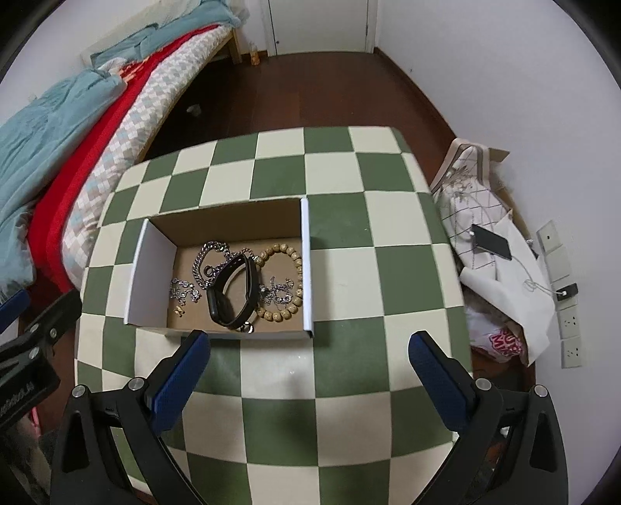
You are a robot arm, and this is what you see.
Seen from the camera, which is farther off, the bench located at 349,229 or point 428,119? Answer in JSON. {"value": "point 428,119"}
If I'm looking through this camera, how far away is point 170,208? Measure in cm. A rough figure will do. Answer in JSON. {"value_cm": 31}
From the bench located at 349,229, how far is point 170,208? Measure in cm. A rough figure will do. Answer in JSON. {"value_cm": 26}
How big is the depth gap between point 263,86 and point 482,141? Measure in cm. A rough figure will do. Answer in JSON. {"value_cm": 52}
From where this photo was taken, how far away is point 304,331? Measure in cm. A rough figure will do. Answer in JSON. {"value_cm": 18}
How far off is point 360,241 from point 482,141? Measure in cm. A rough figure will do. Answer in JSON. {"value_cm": 90}
